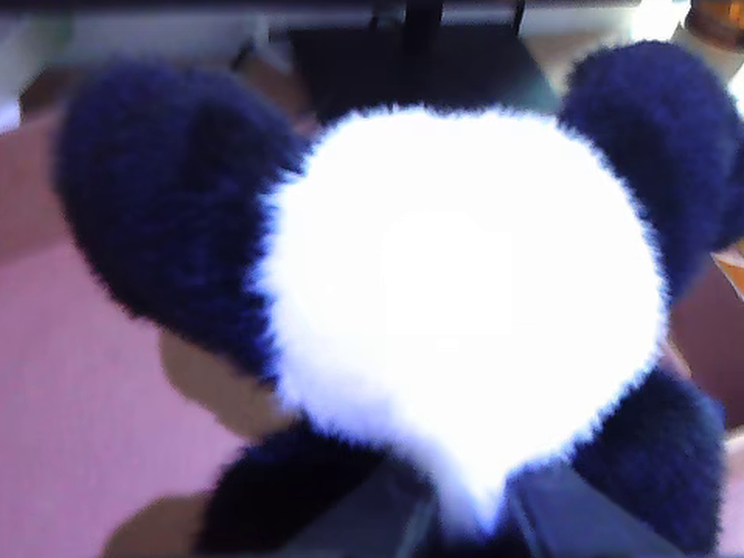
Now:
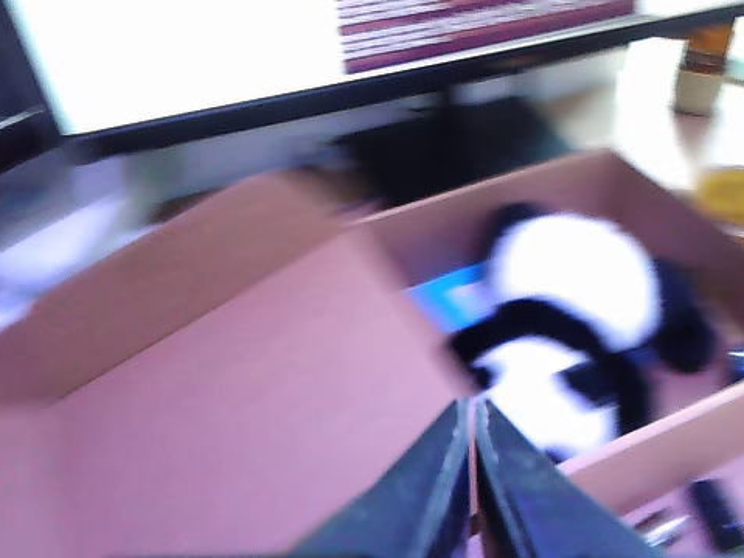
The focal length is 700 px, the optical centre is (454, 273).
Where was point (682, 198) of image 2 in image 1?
hidden
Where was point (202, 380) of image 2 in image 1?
[46, 328]
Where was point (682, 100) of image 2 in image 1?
hidden
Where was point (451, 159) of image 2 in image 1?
[409, 88]
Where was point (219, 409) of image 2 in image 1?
[60, 372]
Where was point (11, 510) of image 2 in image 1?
out of view
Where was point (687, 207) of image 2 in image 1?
hidden
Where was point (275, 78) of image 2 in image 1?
out of view
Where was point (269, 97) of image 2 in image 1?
out of view
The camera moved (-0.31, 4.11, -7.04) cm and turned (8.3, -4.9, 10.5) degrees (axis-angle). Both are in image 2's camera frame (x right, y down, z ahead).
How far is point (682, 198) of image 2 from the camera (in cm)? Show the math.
In image 1: hidden, so can't triangulate
Depth by eye ~ 45.2 cm
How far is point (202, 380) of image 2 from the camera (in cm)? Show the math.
In image 1: (46, 328)
Lens distortion: small
With the camera's turn undone = (46, 328) rotated by (-8.3, 4.9, -10.5) degrees = (137, 494)
Disparity in y = 494 - 380 = 114 px
Pixels from centre = 494 - 273 = 221 px
Depth = (focal length * move down - pixels from centre * move ahead) / disparity = (700 * 4.11 - 221 * (-7.04)) / 114 = (2877 - (-1555.84)) / 114 = 4432.84 / 114 = 38.9 cm
